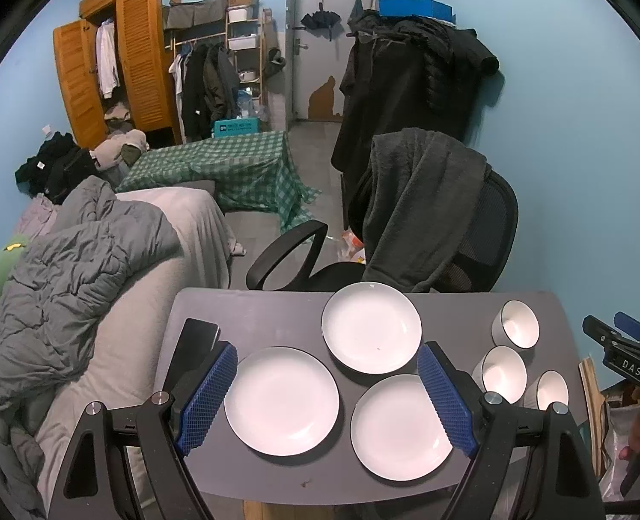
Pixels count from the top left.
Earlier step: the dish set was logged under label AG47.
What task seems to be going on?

Dishes on a table seem to be getting arranged or gathered by two grippers.

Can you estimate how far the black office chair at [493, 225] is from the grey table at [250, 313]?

527 mm

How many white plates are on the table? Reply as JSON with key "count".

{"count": 3}

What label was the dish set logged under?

Label AG47

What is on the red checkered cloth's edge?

The checkered cloth is green and white, not red.

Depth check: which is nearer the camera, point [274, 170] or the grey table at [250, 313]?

the grey table at [250, 313]

